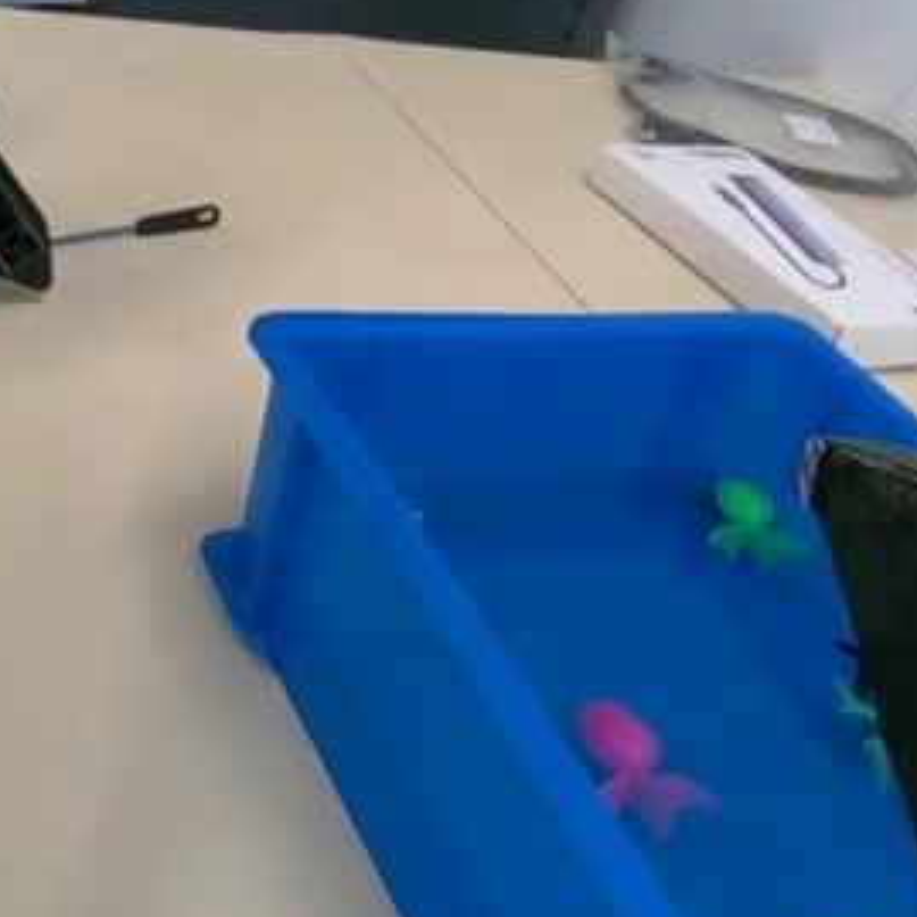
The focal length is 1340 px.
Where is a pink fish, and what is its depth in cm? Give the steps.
Location: (622, 741)
Edges: (580, 715), (676, 817)
Span in the image = √((676 - 580)² + (817 - 715)²) = 140 px
Real span ≈ 3.4 cm
Depth = focal length × real span / span in the image = 1340 × 3.4 / 140 = 32.5 cm
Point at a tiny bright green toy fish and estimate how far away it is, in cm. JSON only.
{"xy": [751, 533], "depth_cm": 41.6}
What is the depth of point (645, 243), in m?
0.66
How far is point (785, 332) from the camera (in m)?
0.40
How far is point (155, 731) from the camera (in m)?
0.33
